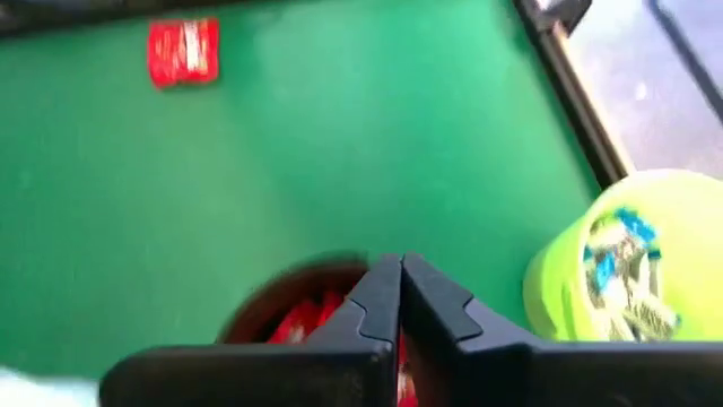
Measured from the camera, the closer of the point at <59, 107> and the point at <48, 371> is the point at <48, 371>.
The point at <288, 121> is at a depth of 37 cm.
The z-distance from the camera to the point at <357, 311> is 7 cm.
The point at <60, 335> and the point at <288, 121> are 27 cm apart.
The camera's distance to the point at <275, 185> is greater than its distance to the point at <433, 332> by 28 cm.
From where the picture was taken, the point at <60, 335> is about 30 cm away.
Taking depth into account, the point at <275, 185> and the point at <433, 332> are 30 cm apart.
